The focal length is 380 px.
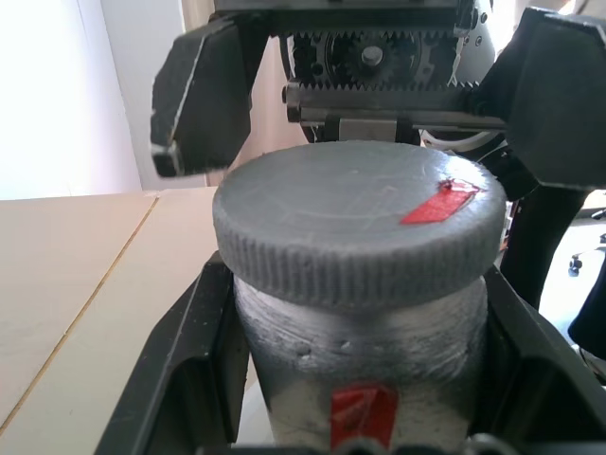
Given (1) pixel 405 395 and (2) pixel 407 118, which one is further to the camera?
(2) pixel 407 118

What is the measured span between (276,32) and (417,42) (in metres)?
0.04

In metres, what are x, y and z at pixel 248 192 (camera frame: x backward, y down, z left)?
(-0.065, -0.006, 0.010)

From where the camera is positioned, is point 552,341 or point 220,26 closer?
point 552,341

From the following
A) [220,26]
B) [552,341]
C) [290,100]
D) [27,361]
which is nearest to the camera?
[552,341]

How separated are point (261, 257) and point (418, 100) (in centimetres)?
7.4

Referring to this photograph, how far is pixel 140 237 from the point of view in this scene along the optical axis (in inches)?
19.31

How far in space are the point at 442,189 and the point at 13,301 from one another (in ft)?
1.45

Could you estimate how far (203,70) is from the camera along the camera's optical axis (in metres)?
0.07

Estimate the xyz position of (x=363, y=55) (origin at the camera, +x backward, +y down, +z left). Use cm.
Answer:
(-10.6, -4.9, -1.7)

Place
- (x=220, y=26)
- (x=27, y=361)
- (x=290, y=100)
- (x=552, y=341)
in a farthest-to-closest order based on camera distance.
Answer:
(x=27, y=361) > (x=290, y=100) > (x=220, y=26) > (x=552, y=341)

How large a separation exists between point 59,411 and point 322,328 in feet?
0.93

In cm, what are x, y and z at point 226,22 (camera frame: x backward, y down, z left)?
(-8.6, -4.8, 1.8)

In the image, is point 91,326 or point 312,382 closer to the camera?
point 312,382

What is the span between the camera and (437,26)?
0.314ft

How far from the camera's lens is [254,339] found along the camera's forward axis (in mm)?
67

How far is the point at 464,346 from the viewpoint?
0.06 meters

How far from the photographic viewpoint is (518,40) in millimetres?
85

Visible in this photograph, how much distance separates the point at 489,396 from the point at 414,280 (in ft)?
0.10

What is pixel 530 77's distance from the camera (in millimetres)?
80

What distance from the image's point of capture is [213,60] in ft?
0.24

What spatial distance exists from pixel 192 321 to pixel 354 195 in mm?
35

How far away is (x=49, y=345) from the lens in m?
0.31
